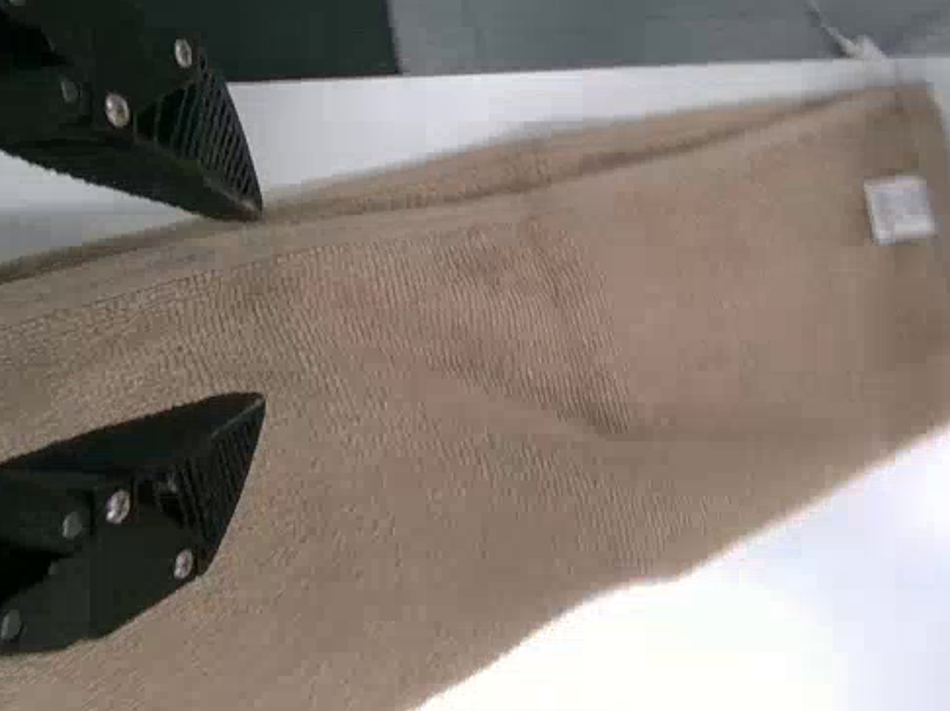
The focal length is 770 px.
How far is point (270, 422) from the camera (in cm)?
23.0
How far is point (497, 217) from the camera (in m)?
0.263
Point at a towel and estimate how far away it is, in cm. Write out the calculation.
Location: (481, 346)
Endpoints: (360, 177), (479, 669)
Apparent span = sqrt((479 - 360)**2 + (669 - 177)**2) = 506 px
True span ~ 17.1 cm
Depth = focal length * true span / apparent span = 770 * 17.1 / 506 = 26.0 cm
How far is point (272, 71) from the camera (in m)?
0.676
